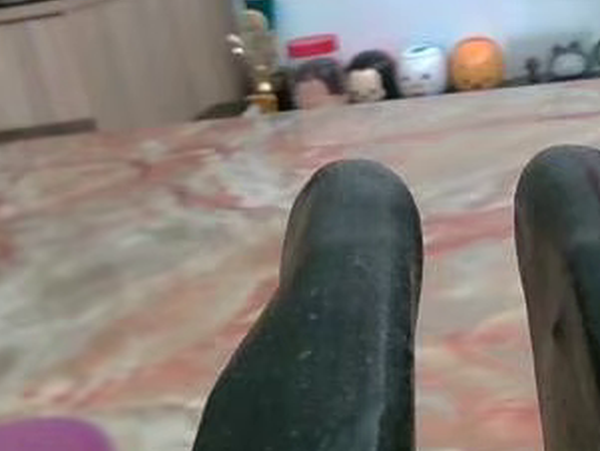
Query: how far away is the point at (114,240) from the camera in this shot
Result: 65.8 centimetres.
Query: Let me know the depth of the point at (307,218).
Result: 9.2 centimetres.
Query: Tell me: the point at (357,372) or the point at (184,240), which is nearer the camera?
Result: The point at (357,372).
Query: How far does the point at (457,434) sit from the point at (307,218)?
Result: 27.7 centimetres.
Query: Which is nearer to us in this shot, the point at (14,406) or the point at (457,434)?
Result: The point at (457,434).
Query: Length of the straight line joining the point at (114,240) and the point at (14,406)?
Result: 22.5 centimetres.
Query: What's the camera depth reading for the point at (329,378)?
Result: 6.4 centimetres.
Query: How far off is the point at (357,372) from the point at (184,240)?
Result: 57.0 centimetres.
